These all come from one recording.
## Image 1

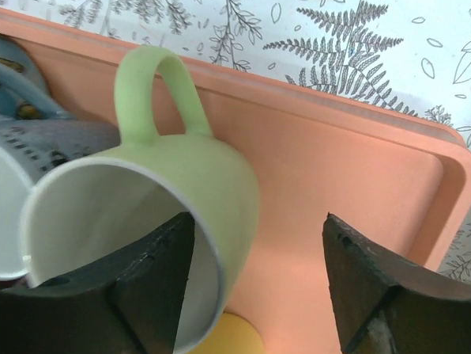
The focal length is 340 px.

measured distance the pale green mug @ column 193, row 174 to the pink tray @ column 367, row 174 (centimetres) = 11.4
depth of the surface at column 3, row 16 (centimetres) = 22.0
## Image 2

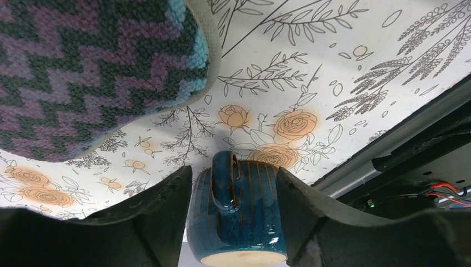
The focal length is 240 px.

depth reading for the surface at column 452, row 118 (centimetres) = 15.2
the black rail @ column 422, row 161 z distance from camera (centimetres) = 18.6
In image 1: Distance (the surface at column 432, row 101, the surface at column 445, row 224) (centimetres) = 7.1
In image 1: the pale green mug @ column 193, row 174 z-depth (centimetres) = 12.6
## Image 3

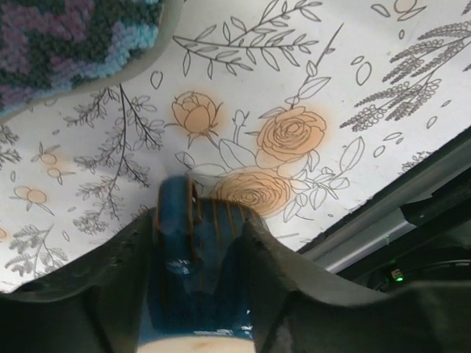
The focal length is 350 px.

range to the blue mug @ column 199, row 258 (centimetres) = 14.0
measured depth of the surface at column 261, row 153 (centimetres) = 14.9
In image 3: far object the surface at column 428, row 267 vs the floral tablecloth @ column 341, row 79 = surface at column 428, row 267
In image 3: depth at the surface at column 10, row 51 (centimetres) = 8.6
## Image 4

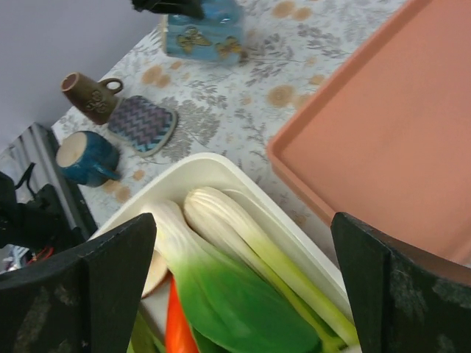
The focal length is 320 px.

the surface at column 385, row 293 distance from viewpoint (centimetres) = 9.3
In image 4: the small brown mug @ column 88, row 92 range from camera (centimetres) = 55.8
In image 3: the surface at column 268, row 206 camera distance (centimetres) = 17.8
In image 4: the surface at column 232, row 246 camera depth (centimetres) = 34.4
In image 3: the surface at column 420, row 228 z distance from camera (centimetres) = 20.3
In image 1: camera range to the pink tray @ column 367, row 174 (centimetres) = 19.3
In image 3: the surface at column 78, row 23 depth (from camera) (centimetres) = 8.3
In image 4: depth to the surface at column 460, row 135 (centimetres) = 31.6
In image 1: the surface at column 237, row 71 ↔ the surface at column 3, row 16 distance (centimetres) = 14.9
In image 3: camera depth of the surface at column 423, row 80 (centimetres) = 12.7
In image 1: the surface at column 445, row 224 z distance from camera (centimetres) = 16.9
